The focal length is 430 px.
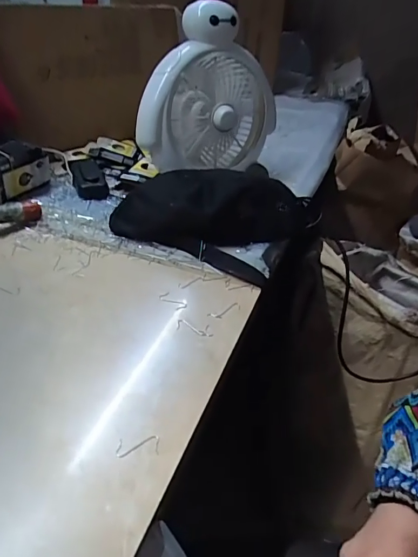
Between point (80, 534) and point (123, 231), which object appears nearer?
point (80, 534)

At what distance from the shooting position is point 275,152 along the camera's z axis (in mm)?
955

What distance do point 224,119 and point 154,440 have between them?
50.9 centimetres

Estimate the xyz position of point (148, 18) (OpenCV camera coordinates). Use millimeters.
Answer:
(-111, -479, 790)

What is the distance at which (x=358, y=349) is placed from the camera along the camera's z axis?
74.8 centimetres

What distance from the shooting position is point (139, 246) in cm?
59.7

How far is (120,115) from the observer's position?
102.7cm

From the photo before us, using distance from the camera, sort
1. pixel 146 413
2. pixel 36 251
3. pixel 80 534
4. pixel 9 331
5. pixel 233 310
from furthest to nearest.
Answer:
pixel 36 251, pixel 233 310, pixel 9 331, pixel 146 413, pixel 80 534

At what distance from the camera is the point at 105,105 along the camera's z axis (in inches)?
37.86

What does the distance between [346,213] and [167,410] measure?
0.806 metres

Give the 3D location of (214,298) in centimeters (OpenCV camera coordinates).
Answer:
(0.7, 2.4, 51.8)

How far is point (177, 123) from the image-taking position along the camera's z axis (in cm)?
67.3

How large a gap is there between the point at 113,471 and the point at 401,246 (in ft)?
2.882

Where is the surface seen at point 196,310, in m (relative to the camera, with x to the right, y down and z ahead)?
(-0.014, 0.037, 0.498)

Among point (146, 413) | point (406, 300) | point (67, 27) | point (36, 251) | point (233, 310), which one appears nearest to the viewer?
point (146, 413)

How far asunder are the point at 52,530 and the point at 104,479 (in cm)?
4.8

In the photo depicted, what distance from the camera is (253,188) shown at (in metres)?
0.565

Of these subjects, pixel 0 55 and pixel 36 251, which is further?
pixel 0 55

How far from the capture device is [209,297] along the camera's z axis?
52.1 centimetres

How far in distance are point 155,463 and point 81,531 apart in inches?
2.79

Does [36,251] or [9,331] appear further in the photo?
[36,251]

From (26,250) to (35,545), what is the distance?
0.384 m

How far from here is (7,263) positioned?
55.1 centimetres
